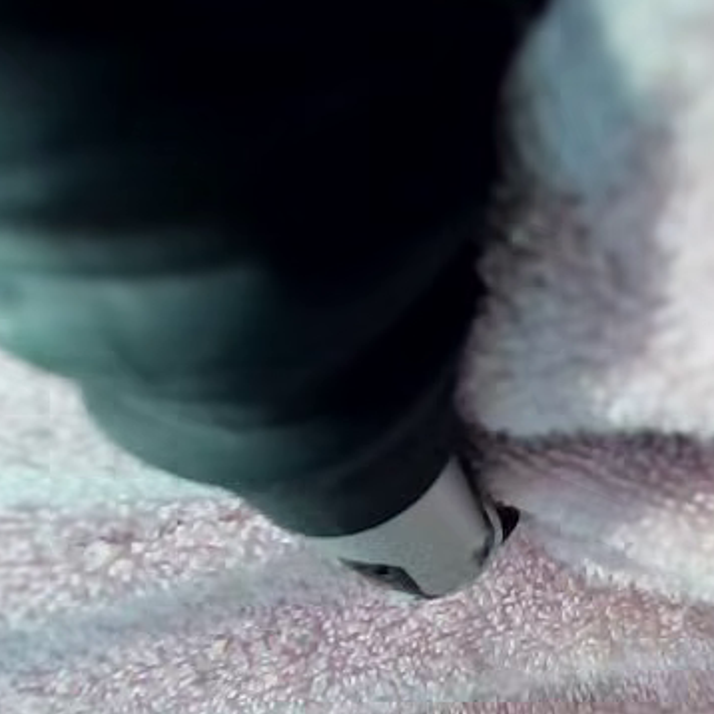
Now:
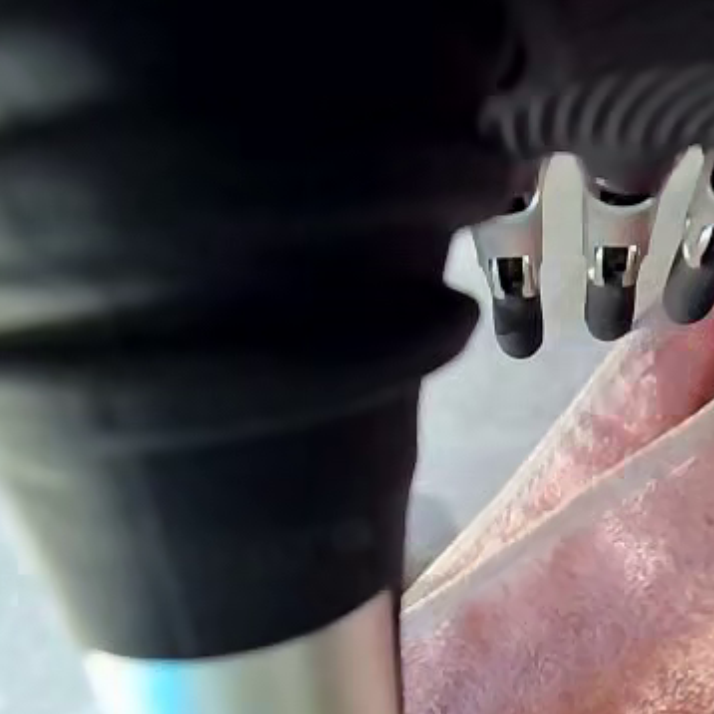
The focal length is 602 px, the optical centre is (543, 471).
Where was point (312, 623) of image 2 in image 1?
on the gripper
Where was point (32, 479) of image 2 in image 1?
moved
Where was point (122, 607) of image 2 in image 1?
moved
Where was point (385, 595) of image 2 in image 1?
on the gripper
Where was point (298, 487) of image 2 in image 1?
on the gripper
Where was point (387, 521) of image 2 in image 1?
on the gripper
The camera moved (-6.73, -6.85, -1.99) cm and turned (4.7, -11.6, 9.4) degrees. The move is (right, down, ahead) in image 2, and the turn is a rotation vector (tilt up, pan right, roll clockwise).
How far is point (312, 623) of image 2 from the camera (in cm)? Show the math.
Same point in image 1: it moves with the camera, so can't triangulate
Estimated depth ~ 6.7 cm
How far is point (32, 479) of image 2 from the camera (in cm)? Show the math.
Same point in image 1: it moved, so can't triangulate
Estimated depth ~ 5.5 cm
